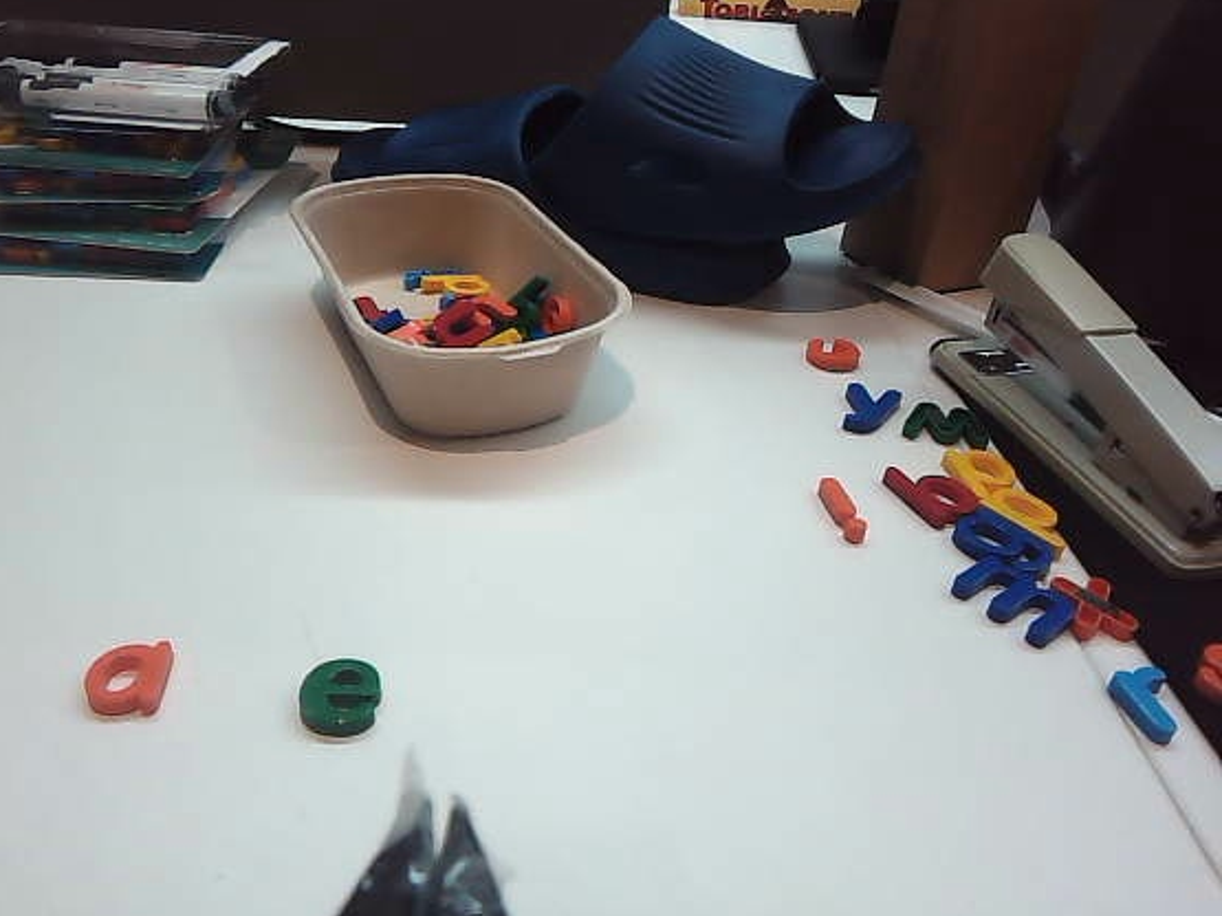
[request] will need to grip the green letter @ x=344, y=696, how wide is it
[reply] 2.3 cm
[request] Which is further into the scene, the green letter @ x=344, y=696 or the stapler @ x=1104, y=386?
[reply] the stapler
